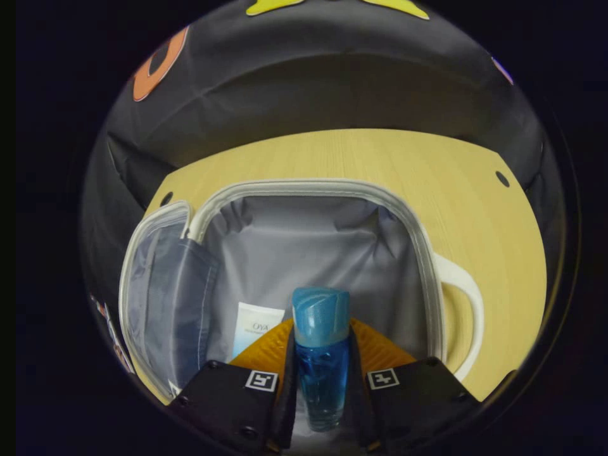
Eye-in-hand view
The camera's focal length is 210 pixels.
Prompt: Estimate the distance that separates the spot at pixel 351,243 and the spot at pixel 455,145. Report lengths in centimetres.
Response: 35.8 cm

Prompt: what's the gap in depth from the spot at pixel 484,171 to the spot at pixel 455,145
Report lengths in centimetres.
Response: 5.5 cm

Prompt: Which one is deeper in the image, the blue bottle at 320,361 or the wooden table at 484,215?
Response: the wooden table

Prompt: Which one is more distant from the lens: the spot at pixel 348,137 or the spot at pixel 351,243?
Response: the spot at pixel 348,137

